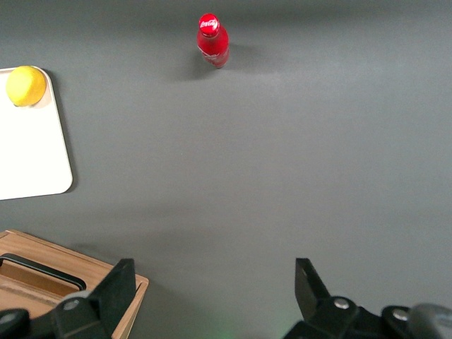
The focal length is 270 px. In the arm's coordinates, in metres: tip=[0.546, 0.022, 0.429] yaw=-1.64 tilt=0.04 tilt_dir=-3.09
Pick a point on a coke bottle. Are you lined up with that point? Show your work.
Coke bottle: at (212, 34)
Spot straight below the gripper: (224, 161)
Offset right in the picture: about -0.010 m
Offset up in the picture: about 0.204 m
Picture right, in the arm's axes = (cos(yaw), sin(yaw)) = (cos(-1.64), sin(-1.64)) = (-0.069, -0.998)
Picture up, in the arm's axes = (-sin(yaw), cos(yaw)) = (0.998, -0.069)
Move = offset right * picture right + offset up * picture up = -0.010 * (-0.069, -0.998) + 0.204 * (0.998, -0.069) = (0.204, -0.004) m
Goal = tip + move = (0.546, 0.022) + (0.204, -0.004) = (0.750, 0.018) m
Length of the move = sqrt(0.204^2 + (-0.004)^2) = 0.204 m
Lined up (within 0.02 m)? 0.204 >= 0.02, so no
